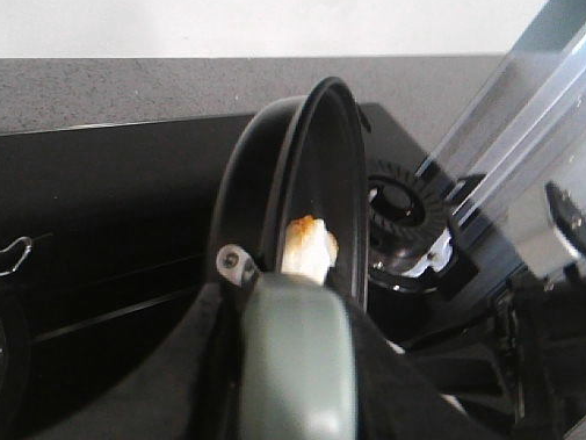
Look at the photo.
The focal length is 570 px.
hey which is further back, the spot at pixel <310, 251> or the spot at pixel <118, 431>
Depth comparison of the spot at pixel <310, 251> and the spot at pixel <118, 431>: the farther is the spot at pixel <310, 251>.

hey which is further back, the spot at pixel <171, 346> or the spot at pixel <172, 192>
Depth comparison of the spot at pixel <171, 346> and the spot at pixel <172, 192>: the farther is the spot at pixel <172, 192>.

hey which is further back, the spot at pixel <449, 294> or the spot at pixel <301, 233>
Depth comparison of the spot at pixel <449, 294> and the spot at pixel <301, 233>: the farther is the spot at pixel <449, 294>.

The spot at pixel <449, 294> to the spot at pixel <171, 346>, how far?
The spot at pixel <449, 294> and the spot at pixel <171, 346> are 475 millimeters apart.

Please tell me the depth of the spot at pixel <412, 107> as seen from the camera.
The spot at pixel <412, 107> sits 791 millimeters from the camera.

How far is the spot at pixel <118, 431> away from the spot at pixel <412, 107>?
From the spot at pixel <118, 431> to the spot at pixel <412, 107> it is 769 millimeters.

